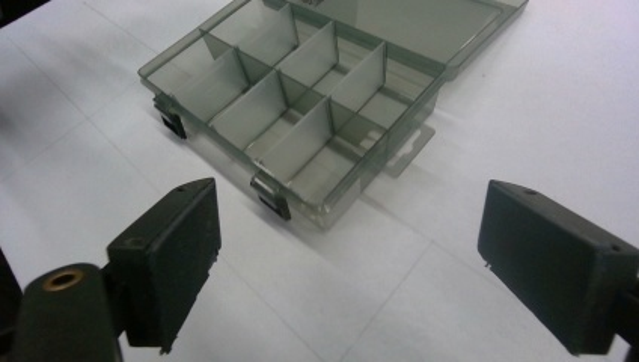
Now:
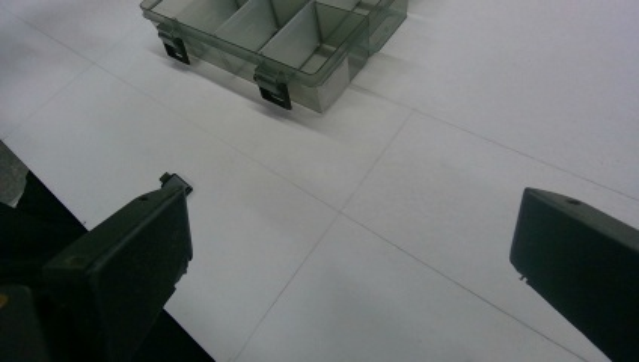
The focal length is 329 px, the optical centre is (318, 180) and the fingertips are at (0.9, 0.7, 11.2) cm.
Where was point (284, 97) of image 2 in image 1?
[282, 211]
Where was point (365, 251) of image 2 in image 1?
out of view
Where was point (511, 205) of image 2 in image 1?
out of view
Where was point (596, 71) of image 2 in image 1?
out of view
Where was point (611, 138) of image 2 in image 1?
out of view
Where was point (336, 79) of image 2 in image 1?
[345, 200]
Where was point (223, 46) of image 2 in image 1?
[220, 140]
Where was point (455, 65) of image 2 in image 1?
[486, 188]
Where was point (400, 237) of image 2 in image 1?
out of view
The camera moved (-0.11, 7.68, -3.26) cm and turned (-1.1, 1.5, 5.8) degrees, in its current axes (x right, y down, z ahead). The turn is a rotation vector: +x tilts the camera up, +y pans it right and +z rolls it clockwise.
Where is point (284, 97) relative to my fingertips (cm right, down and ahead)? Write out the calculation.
In image 1: (282, 211)
Lens distortion: small
Corrected for the turn = (282, 211) rotated by (1.1, -1.5, -5.8) degrees = (276, 209)
Shift in y = 209 - 97 = 112 px
Pixels from centre = 209 - 180 = 29 px
Depth = (focal length * move down - pixels from centre * move ahead) / shift = (329 * 7.68 - 29 * (-3.26)) / 112 = (2526.72 - (-94.54)) / 112 = 2621.26 / 112 = 23.4 cm
Right of the camera = (x - centre x) * depth / focal length = (284 - 318) * 23.4 / 329 = -2.4 cm
Down from the camera = (y - centre y) * depth / focal length = (97 - 180) * 23.4 / 329 = -5.9 cm
From the fingertips = (right, down, depth) - fingertips = (-2.4, -5.9, 23.4) - (0.9, 0.7, 11.2) = (-3.3, -6.6, 12.2) cm
Would closing now pinch that exact spot? no
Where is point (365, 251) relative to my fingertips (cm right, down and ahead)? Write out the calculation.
In image 1: out of view, so can't triangulate
Depth ~ 19.3 cm
Right of the camera = (x - centre x) * depth / focal length = (365 - 318) * 19.3 / 329 = 2.8 cm
Down from the camera = (y - centre y) * depth / focal length = (251 - 180) * 19.3 / 329 = 4.2 cm
From the fingertips = (right, down, depth) - fingertips = (2.8, 4.2, 19.3) - (0.9, 0.7, 11.2) = (1.9, 3.5, 8.1) cm
Would closing now pinch that exact spot? no
